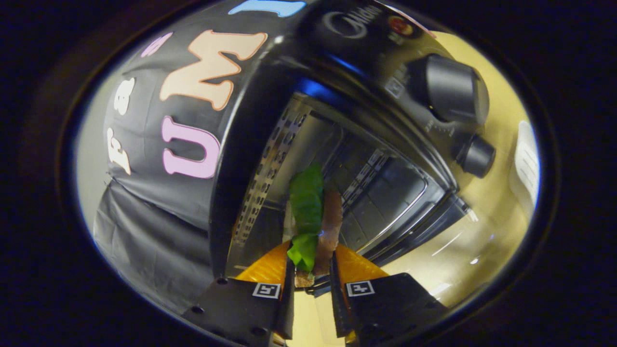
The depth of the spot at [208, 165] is 56.2 cm.
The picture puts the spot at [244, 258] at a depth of 19.1 cm.
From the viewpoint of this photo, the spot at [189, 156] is 50.7 cm away.
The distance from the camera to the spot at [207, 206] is 67.1 cm.
